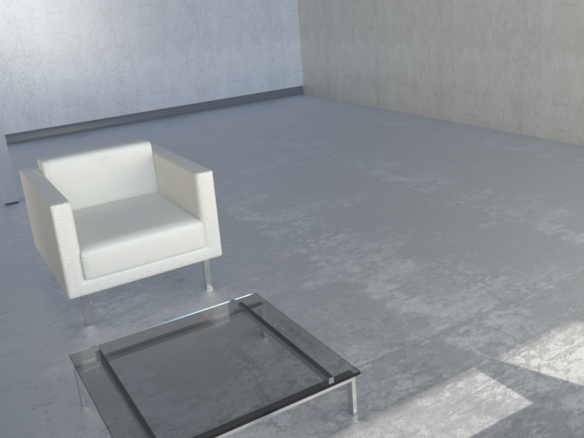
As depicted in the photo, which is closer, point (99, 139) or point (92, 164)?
point (92, 164)

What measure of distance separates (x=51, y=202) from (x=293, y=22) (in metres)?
6.17

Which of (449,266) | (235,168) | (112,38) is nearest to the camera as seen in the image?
(449,266)

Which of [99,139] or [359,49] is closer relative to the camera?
[99,139]

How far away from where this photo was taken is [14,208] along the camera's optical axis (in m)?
4.74

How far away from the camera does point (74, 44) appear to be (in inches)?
276

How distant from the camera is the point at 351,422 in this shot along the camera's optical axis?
217 centimetres

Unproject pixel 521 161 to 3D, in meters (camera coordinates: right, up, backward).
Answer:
(1.75, 0.44, -4.88)

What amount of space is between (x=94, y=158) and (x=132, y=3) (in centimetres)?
448

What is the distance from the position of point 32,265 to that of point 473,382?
8.32 ft

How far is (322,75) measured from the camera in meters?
8.17

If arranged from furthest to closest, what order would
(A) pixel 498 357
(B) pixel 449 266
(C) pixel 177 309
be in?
(B) pixel 449 266
(C) pixel 177 309
(A) pixel 498 357

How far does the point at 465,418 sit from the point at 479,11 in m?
4.53

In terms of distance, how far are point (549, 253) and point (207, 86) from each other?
5.49 m

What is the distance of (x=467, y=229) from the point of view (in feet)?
12.1

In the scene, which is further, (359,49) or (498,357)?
(359,49)

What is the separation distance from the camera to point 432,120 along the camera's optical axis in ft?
21.3

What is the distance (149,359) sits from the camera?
228 centimetres

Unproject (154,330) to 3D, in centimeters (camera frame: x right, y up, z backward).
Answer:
(-52, -43, -247)

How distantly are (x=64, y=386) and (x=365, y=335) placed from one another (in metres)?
1.20

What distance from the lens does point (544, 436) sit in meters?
2.04

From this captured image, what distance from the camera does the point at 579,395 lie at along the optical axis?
2.21 metres

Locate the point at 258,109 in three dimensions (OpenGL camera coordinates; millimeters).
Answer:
(-413, 1340, -7824)
